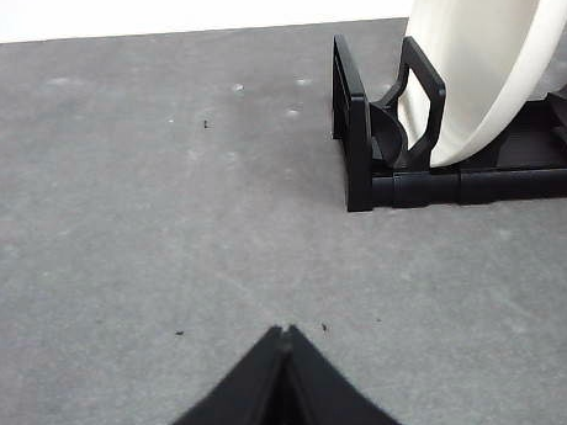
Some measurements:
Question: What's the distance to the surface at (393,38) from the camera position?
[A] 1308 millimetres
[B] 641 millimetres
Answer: [B] 641 millimetres

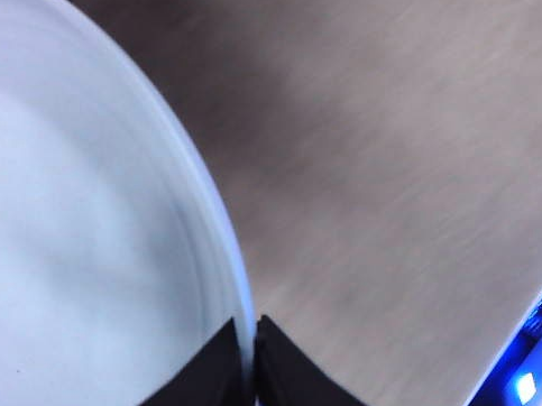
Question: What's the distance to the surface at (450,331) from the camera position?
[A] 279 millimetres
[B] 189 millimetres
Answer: [A] 279 millimetres

